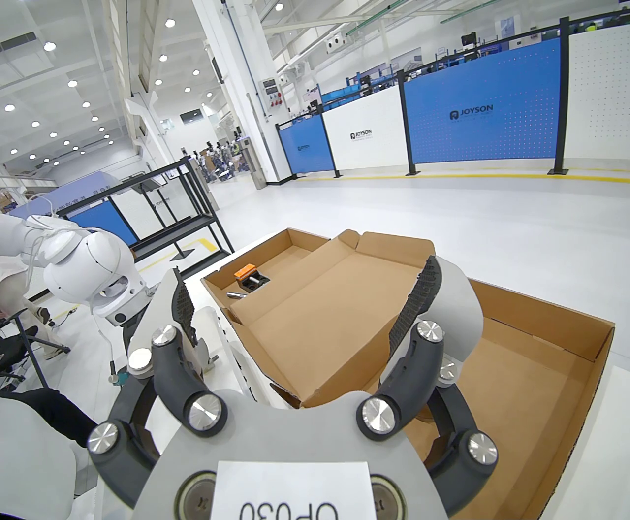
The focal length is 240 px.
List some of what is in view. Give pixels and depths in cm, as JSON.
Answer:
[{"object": "cardboard box", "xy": [319, 314], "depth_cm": 42.2}]

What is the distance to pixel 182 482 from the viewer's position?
49 mm

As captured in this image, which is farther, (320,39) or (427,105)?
(320,39)

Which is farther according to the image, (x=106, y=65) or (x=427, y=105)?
(x=106, y=65)

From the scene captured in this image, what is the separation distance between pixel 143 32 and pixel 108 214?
366.6 cm

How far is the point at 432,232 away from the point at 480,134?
144.8cm

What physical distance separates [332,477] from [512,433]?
33.7 centimetres

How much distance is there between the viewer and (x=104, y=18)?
362.9cm

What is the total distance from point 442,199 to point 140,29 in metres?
6.124

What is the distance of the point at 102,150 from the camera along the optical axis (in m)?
5.616

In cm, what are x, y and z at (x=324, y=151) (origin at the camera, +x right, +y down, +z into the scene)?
(40.9, -174.8, 405.8)

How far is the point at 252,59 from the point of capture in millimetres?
4159

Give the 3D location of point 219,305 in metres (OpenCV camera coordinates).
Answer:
(-0.173, 0.111, 0.514)

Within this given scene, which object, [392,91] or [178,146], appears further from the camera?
[178,146]

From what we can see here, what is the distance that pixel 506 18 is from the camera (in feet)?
8.668

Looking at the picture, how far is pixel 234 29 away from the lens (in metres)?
3.952

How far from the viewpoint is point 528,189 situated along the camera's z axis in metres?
1.818

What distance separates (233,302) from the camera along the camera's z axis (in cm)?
64.3
